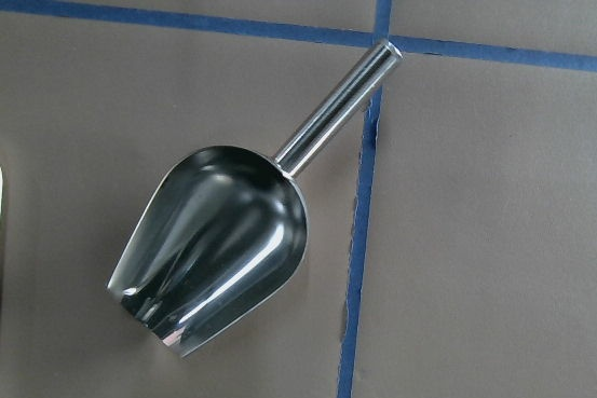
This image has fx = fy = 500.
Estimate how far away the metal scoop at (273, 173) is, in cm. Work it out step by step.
Real span ≈ 23.2 cm
Edge pixels: (144, 324), (388, 41)
Apparent span = sqrt((388 - 144)^2 + (324 - 41)^2) = 374 px
Depth = focal length * real span / apparent span = 500 * 23.2 / 374 = 31.0 cm
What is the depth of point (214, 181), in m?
0.305
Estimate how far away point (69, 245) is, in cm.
34.1
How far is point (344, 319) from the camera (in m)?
0.347
